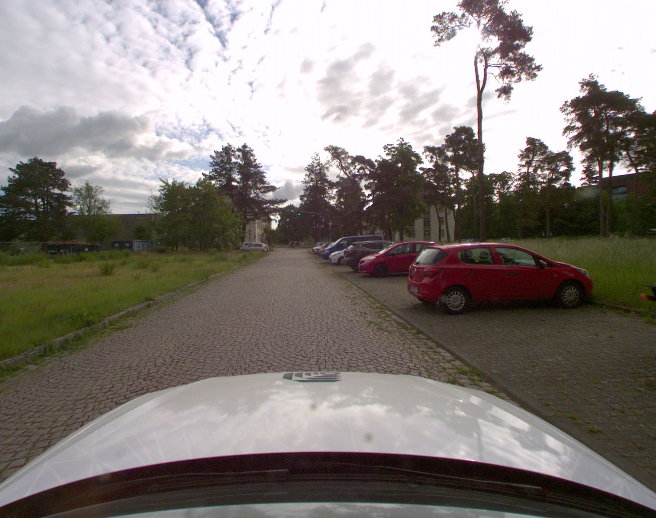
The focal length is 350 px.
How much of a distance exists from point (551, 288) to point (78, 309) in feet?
32.6

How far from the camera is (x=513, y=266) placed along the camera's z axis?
307 inches

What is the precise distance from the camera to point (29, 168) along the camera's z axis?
208ft

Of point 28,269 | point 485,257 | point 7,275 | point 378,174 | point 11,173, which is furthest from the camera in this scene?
point 11,173

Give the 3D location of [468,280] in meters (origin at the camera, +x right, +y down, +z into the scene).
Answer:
(2.93, 0.43, 7.67)

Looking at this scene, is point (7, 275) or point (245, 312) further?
point (7, 275)

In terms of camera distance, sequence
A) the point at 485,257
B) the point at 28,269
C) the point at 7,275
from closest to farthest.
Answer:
the point at 485,257 → the point at 7,275 → the point at 28,269

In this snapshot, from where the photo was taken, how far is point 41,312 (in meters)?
6.93

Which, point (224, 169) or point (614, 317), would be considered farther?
point (224, 169)

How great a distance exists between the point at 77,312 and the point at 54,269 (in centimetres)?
1863

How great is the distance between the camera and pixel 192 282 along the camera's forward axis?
13590mm

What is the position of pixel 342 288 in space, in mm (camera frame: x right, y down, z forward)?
(437, 956, 11805)

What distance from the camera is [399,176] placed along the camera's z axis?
193ft

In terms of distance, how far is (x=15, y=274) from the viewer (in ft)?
60.9

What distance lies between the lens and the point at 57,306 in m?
7.96

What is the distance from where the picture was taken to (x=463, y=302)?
767 centimetres

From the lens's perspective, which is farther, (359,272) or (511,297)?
(359,272)

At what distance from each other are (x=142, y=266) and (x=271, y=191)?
50686mm

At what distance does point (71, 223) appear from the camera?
210 feet

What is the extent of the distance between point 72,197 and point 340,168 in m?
52.0

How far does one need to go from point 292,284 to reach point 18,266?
22301mm

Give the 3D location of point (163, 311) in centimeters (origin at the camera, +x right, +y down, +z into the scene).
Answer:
(-393, 123, 826)

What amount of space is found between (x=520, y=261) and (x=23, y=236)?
9045 cm
